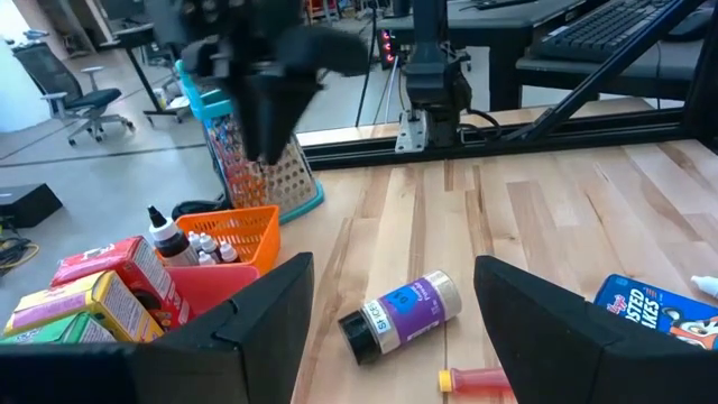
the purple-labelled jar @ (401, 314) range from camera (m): 0.32
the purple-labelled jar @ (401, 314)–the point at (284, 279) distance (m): 0.26
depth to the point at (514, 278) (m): 0.09
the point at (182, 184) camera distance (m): 2.68
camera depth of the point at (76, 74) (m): 4.42
